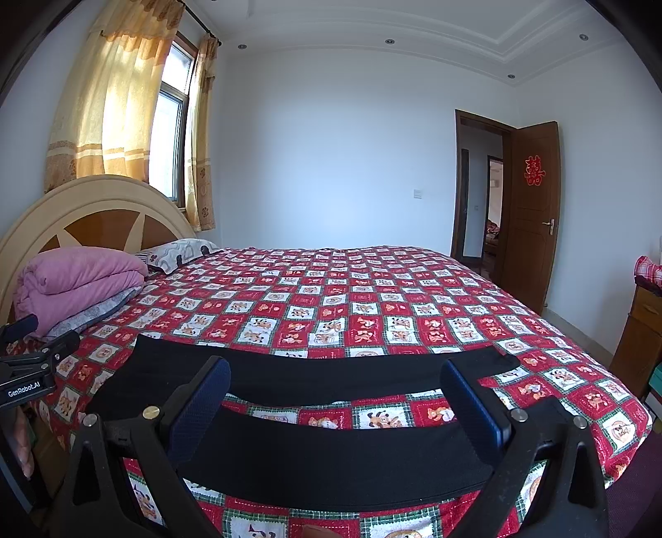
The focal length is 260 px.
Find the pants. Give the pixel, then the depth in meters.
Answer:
(331, 451), 0.297 meters

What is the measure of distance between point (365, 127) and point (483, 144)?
9.396 feet

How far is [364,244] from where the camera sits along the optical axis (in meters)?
2.567

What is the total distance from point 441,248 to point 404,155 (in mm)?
1063

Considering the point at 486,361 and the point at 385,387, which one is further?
the point at 486,361

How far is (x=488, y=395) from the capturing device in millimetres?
77

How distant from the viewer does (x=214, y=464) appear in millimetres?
258

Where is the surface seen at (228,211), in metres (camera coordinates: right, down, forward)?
(-1.102, -0.773, 2.420)

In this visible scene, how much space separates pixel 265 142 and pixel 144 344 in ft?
7.747

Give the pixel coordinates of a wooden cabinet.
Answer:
[641,335]

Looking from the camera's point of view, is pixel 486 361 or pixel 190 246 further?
pixel 190 246

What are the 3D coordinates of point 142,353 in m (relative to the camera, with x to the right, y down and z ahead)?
(-0.434, 0.155, 0.442)

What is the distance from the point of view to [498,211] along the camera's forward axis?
3.858 meters

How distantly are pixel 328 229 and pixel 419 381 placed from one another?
2.217 metres

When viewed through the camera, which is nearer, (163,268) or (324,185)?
(163,268)

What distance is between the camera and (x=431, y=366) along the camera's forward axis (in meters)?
0.481

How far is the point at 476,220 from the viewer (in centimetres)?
391.8

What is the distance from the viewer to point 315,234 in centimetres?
252.7

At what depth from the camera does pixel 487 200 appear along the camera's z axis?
12.492 feet
